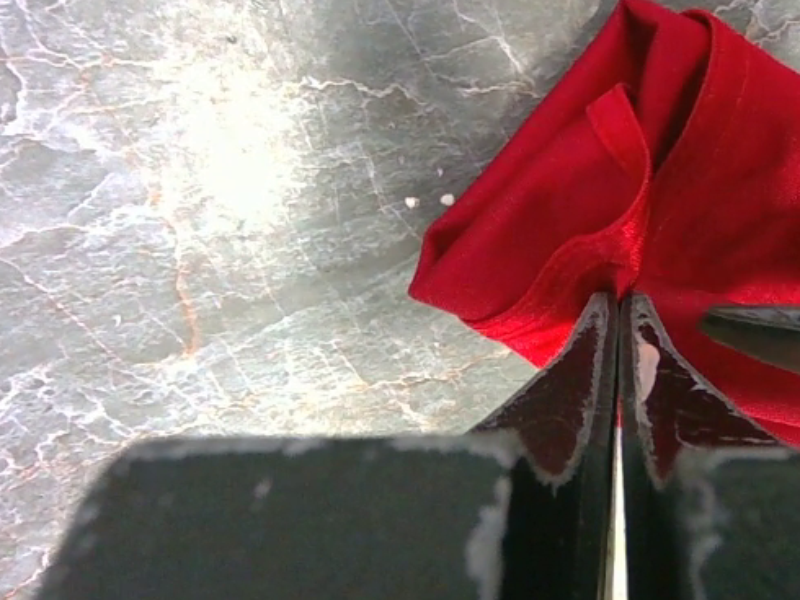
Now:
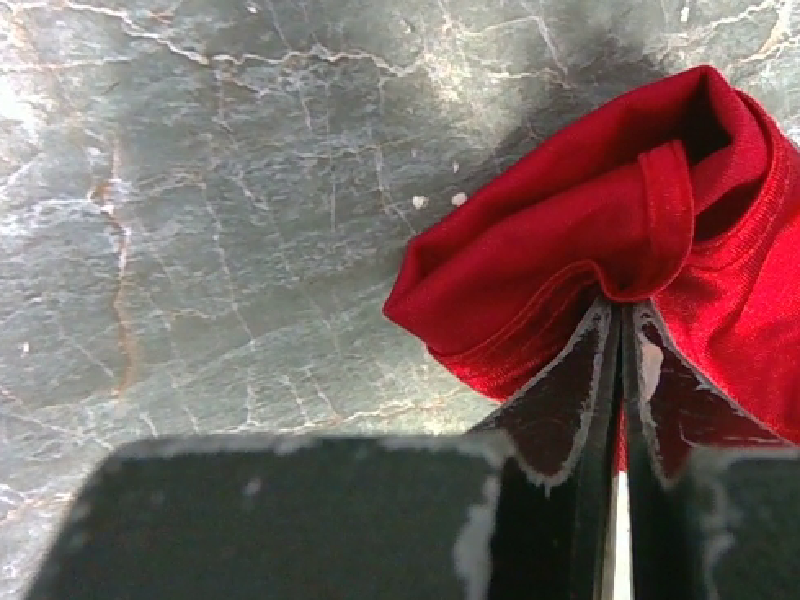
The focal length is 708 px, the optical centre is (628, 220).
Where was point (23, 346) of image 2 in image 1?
[116, 317]
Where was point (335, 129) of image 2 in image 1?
[330, 144]
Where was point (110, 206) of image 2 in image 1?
[163, 212]
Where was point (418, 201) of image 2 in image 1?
[410, 202]
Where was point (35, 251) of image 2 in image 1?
[116, 246]
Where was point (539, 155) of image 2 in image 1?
[514, 159]
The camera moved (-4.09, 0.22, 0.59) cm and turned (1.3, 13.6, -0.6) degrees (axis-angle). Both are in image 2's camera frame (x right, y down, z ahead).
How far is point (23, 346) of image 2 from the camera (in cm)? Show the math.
Match in image 1: (116, 317)
Lens distortion: too large to triangulate
Estimated depth ≈ 10.4 cm
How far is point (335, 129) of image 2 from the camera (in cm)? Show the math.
Match in image 1: (330, 144)
Lens distortion: small
Corrected for the turn = (330, 144) rotated by (-1.3, -13.6, 0.6) degrees = (108, 146)
Parallax in x = 108 - 335 = -227 px
Pixels from centre = 108 - 628 = -520 px
Depth = (focal length × move right - pixels from centre × move ahead) / parallax = (708 × (-4.09) - (-520) × 0.59) / (-227) = (-2895.72 - (-306.8)) / (-227) = -2588.92 / (-227) = 11.4 cm
